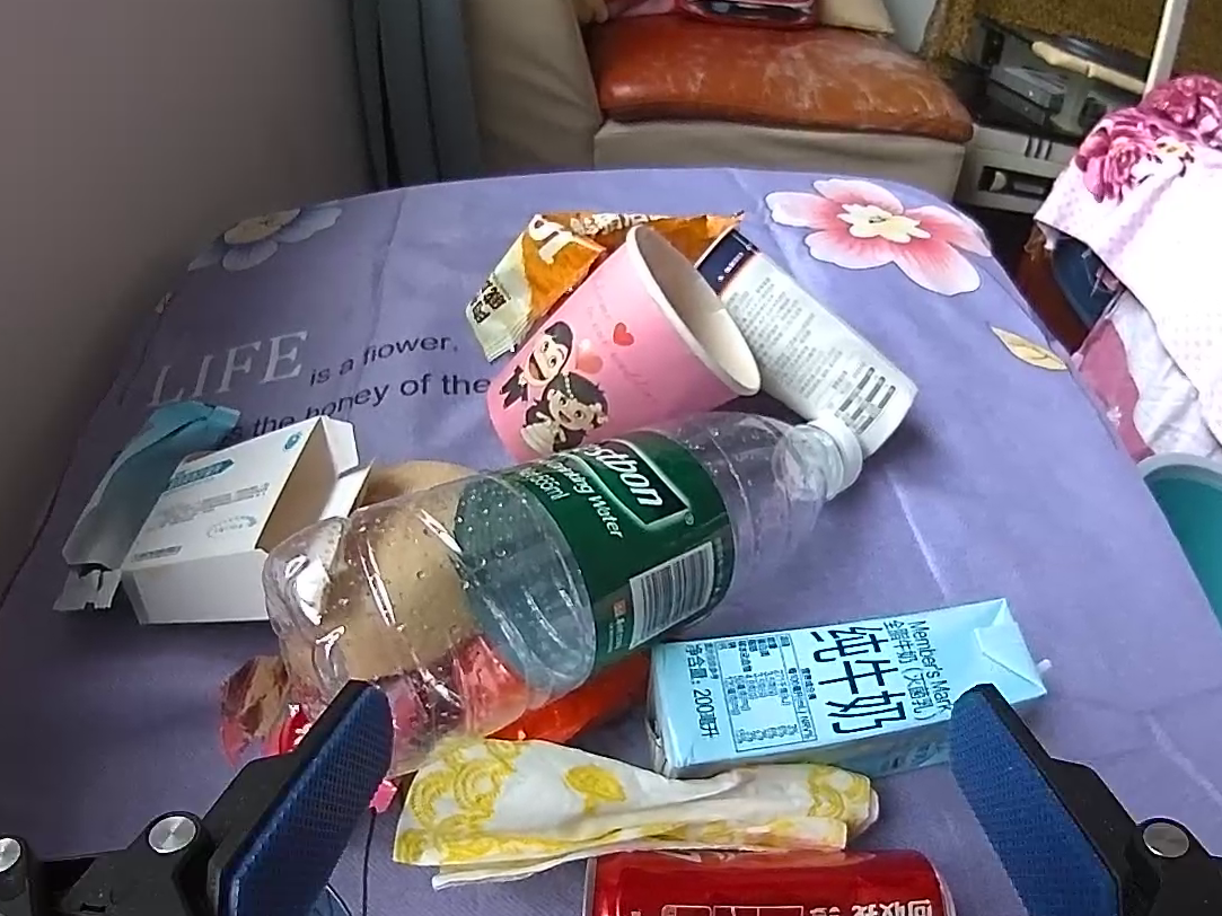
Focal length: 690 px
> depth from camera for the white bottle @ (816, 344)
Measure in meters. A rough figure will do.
About 0.28 meters.
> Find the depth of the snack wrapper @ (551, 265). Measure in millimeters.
About 260 millimeters.
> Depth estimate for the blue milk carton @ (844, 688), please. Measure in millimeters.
About 186 millimeters.
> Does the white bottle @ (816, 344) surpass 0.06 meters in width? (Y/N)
N.
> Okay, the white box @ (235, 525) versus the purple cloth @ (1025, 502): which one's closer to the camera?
The white box.
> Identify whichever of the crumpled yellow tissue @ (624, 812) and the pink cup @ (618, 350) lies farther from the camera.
The pink cup.
